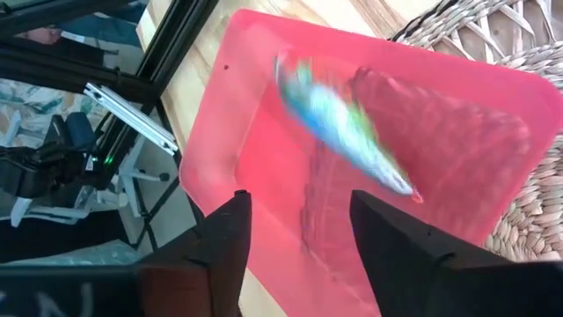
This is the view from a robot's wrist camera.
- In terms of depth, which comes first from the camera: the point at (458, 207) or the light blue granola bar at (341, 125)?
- the point at (458, 207)
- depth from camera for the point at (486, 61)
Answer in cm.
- ~18.9 cm
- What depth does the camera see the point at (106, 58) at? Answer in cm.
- ~275.4 cm
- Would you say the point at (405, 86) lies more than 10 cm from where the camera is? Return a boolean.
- true
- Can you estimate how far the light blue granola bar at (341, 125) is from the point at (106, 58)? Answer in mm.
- ~3198 mm
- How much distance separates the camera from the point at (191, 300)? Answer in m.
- ~0.049 m
